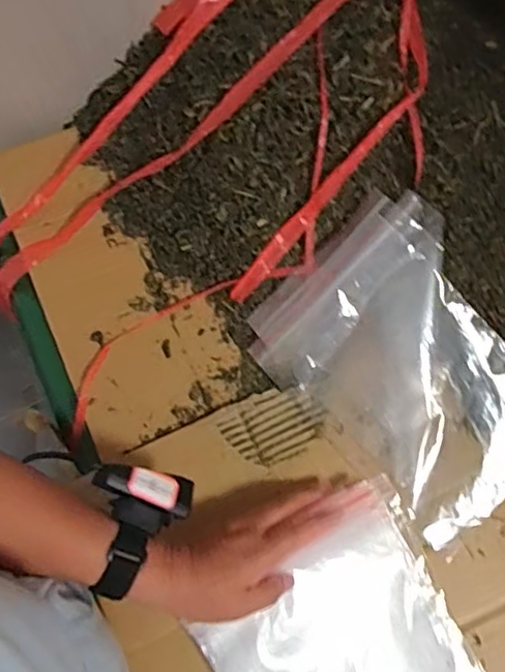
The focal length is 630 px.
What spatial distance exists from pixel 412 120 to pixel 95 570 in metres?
0.44

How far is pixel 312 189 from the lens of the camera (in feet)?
1.88

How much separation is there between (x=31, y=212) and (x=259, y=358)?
0.864 ft

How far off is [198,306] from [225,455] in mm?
146

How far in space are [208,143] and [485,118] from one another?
0.794 feet

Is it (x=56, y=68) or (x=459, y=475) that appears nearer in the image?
(x=459, y=475)

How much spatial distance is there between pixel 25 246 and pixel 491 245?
437 mm

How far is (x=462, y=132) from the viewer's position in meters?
0.53

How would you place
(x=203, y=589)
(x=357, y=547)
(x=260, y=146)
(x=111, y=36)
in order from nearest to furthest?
(x=203, y=589) < (x=357, y=547) < (x=260, y=146) < (x=111, y=36)

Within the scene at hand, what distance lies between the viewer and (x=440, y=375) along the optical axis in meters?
0.56

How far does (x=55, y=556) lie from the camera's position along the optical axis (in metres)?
0.43

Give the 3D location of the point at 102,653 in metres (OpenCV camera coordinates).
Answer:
(-0.101, 0.216, 0.430)

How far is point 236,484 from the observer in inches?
21.78

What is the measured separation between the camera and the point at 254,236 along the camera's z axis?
1.940ft

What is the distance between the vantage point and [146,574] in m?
0.46

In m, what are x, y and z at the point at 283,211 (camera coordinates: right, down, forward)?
(0.028, -0.115, 0.586)

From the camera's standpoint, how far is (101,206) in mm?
621

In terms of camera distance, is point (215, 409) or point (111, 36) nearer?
point (215, 409)

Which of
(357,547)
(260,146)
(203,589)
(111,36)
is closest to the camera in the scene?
(203,589)

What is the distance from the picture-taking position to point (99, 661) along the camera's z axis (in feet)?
1.37

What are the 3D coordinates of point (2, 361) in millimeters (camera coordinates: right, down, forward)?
(-559, 57, 1418)

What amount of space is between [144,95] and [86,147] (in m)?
0.08
